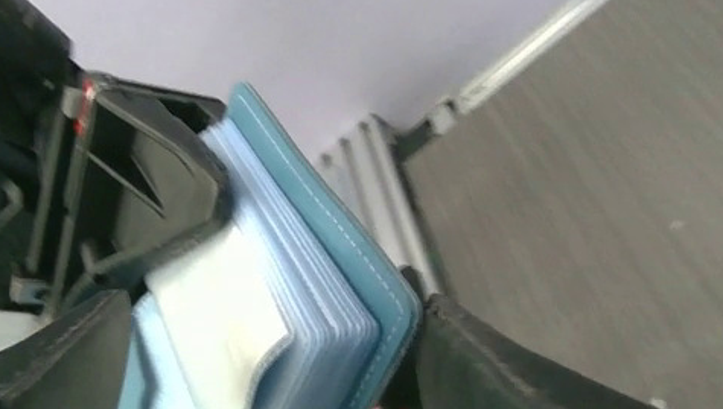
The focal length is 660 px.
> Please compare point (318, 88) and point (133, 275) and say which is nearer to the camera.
point (133, 275)
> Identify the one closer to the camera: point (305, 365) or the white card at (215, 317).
point (305, 365)
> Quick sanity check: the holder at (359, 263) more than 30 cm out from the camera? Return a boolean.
false
